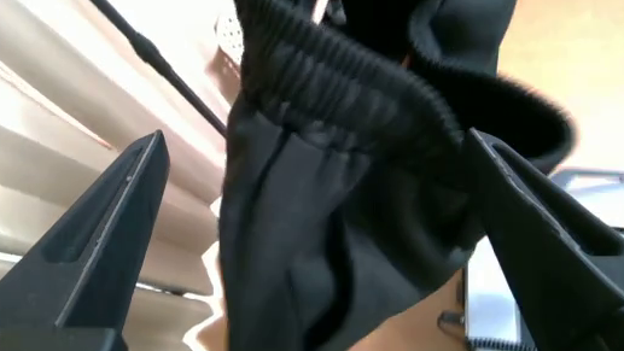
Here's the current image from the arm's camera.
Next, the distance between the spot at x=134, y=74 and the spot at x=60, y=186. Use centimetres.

~35.9 centimetres

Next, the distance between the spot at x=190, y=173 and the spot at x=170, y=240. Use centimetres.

~21.2 centimetres

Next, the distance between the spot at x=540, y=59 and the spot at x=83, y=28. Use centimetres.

~136.7 centimetres

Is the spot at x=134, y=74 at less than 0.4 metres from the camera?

no

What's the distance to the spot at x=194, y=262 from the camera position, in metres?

~1.255 metres

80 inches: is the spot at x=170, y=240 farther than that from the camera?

no

